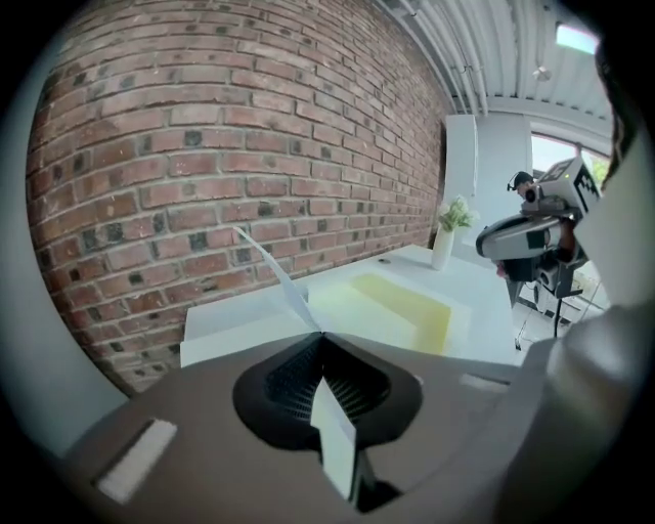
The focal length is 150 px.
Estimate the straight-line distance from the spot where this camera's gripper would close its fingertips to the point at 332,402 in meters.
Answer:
0.16

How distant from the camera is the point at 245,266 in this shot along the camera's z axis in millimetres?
397

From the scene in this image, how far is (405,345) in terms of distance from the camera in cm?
26.7

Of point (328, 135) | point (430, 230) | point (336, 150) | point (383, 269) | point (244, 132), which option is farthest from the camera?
point (430, 230)

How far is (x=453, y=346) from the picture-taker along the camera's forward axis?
24.9cm

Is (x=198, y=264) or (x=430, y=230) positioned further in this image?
(x=430, y=230)

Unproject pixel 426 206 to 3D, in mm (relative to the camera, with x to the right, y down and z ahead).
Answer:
(824, -445, 1093)

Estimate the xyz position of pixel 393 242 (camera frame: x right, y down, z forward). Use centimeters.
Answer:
(41.2, -11.2, 88.6)

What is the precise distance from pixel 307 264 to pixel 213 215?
32.3cm

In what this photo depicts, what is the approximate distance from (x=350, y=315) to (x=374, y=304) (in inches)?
3.20

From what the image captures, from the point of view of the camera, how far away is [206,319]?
0.985ft

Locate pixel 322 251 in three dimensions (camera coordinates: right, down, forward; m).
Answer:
(-0.009, -0.034, 0.556)

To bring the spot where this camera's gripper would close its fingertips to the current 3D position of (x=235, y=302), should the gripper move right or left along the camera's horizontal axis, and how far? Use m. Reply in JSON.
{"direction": "left", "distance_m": 0.250}

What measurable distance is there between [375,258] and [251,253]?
21.85 inches

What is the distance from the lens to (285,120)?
32.4cm

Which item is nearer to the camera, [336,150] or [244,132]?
[244,132]

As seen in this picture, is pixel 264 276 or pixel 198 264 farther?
pixel 264 276

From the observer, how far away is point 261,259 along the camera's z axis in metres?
0.42

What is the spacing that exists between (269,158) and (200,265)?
32.4cm

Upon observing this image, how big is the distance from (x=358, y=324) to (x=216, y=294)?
1.235 feet

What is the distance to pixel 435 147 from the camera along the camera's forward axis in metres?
0.97

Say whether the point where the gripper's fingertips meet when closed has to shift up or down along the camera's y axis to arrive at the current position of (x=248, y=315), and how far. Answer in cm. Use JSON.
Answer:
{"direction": "down", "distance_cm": 7.8}

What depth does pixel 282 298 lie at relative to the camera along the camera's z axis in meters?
0.41

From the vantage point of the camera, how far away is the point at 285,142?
0.35 metres

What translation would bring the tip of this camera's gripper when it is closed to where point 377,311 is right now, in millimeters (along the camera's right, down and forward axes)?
(122, 75, 256)

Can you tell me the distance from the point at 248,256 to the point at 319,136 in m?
0.42

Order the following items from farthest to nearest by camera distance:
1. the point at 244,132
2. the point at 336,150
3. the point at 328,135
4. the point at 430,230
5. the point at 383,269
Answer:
the point at 430,230, the point at 383,269, the point at 336,150, the point at 328,135, the point at 244,132
